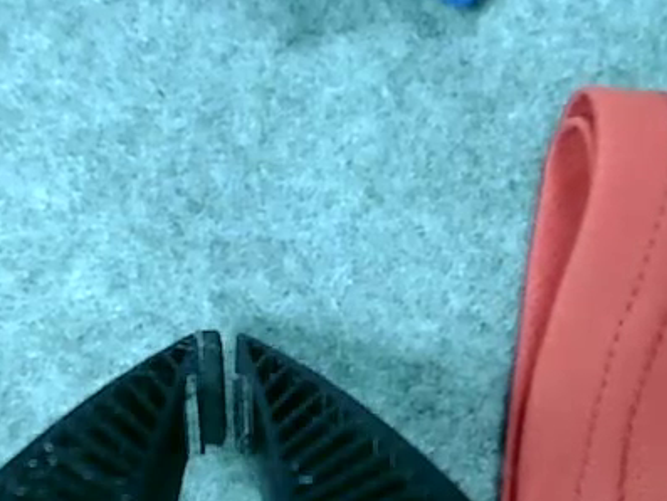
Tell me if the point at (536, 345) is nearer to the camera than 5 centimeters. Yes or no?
No
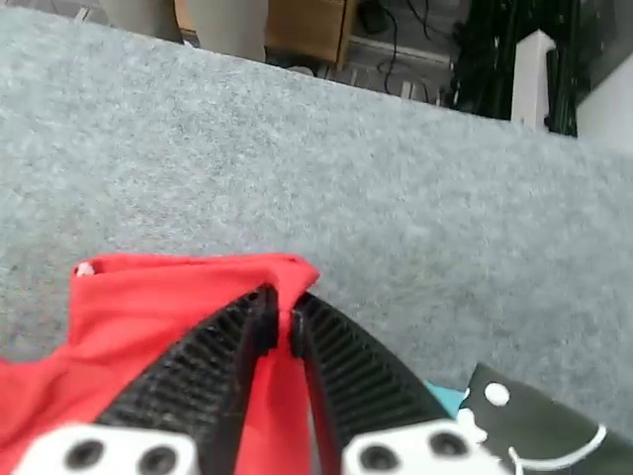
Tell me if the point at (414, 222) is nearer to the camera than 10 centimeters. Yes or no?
No
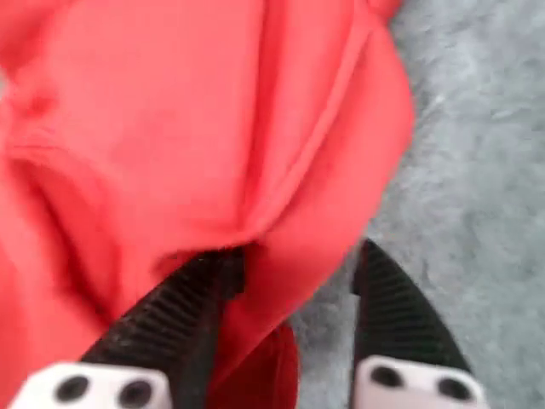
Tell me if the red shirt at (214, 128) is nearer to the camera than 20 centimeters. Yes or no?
Yes
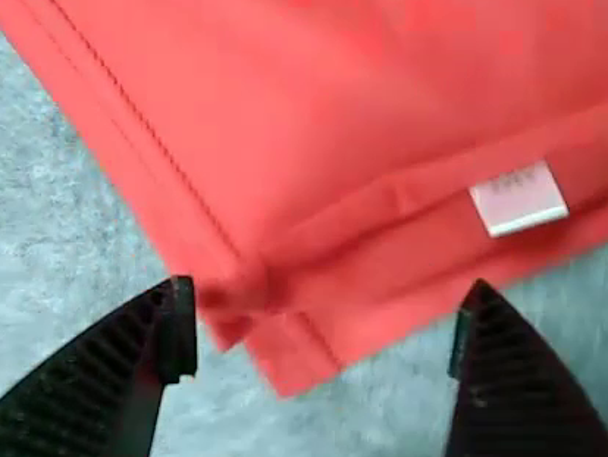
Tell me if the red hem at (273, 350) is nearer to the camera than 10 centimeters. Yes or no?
No
